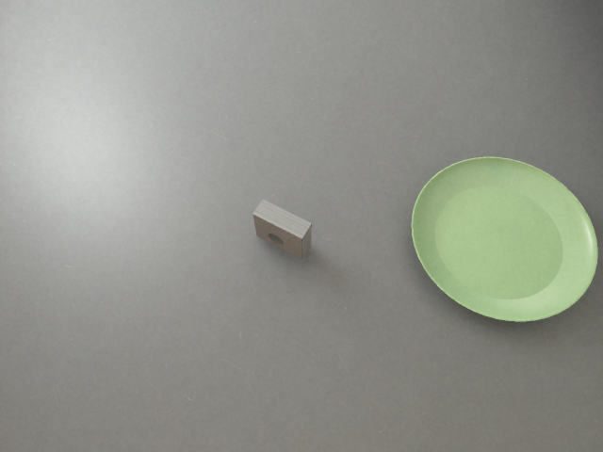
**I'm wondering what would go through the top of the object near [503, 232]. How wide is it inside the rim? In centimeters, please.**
22.5

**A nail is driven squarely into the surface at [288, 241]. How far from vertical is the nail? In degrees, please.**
90

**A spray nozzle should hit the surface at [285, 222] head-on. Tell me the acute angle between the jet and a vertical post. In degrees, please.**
1

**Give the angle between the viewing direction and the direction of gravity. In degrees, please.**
27

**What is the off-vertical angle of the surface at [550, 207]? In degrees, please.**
68

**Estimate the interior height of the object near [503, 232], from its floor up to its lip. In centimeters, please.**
2.0

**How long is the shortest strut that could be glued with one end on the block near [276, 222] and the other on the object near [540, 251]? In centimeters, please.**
12.5

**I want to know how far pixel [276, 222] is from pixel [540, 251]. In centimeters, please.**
33.6

